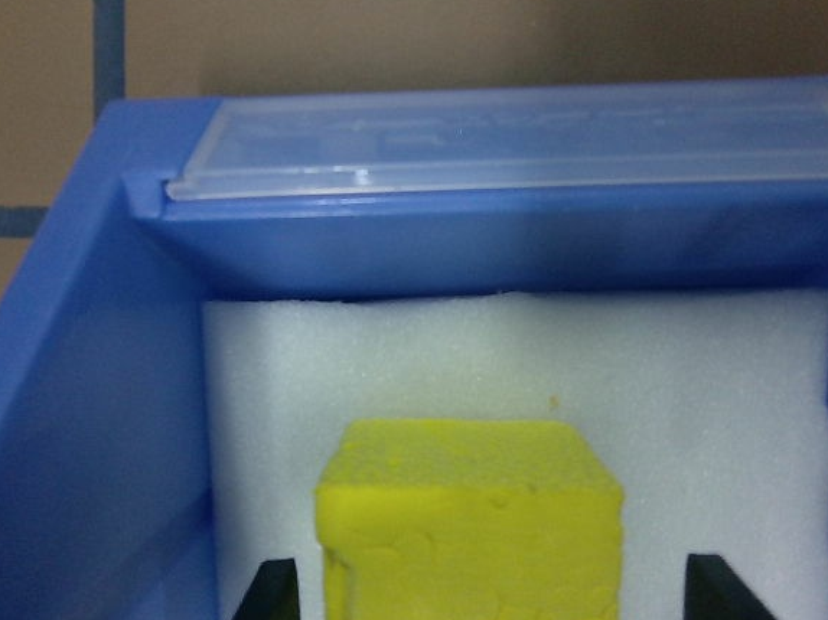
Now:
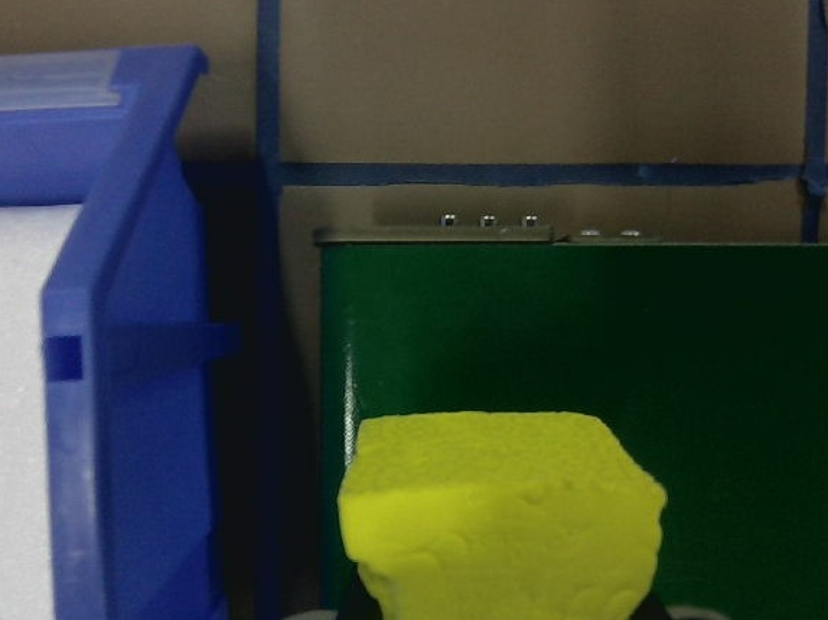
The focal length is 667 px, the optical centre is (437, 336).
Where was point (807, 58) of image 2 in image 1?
out of view
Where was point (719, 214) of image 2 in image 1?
out of view
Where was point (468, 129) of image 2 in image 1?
out of view
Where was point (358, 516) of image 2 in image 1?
moved
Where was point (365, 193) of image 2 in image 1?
out of view
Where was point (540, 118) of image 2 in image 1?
out of view
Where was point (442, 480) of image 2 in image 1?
moved
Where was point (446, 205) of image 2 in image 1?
out of view
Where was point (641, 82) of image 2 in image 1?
out of view
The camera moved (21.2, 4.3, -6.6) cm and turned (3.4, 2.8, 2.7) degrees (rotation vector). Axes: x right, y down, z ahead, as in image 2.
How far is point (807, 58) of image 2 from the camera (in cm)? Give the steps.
In image 1: out of view, so can't triangulate
Depth ≈ 28.1 cm
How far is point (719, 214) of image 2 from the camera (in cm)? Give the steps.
In image 1: out of view, so can't triangulate
Depth ≈ 28.1 cm
